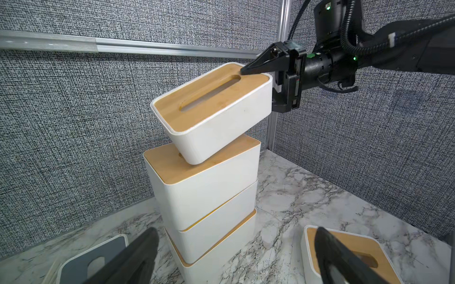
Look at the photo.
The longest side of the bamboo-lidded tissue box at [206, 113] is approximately 17 cm.
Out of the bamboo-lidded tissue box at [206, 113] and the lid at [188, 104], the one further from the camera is the lid.
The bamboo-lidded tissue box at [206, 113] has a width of 12 cm.
